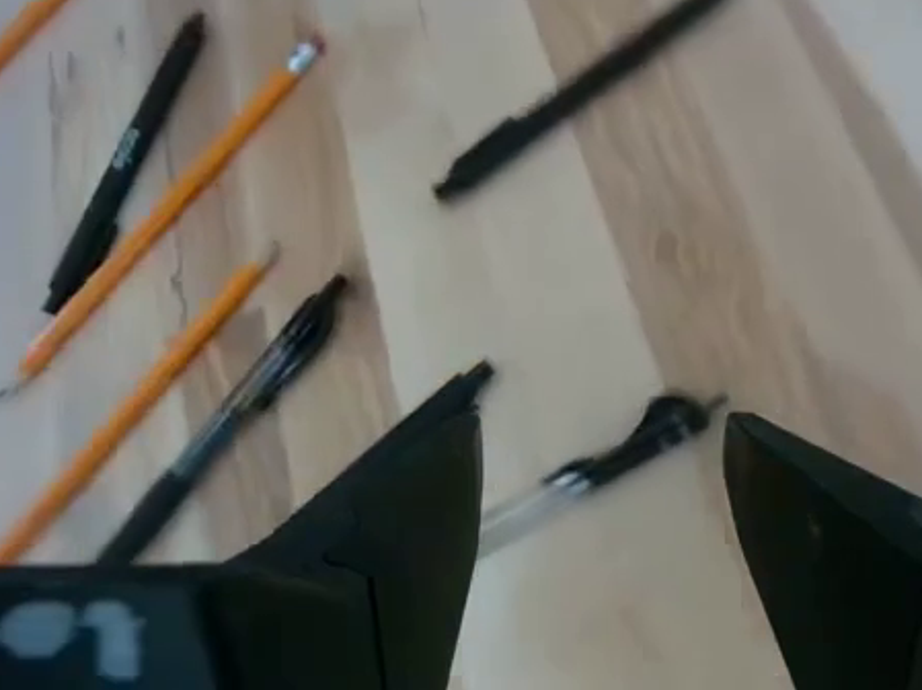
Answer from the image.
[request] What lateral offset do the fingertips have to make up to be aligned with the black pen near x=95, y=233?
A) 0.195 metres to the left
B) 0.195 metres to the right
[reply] A
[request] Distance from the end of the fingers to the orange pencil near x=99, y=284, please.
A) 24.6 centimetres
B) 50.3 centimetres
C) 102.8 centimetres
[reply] A
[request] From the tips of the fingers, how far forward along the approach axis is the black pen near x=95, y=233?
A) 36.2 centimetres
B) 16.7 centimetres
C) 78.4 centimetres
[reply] B
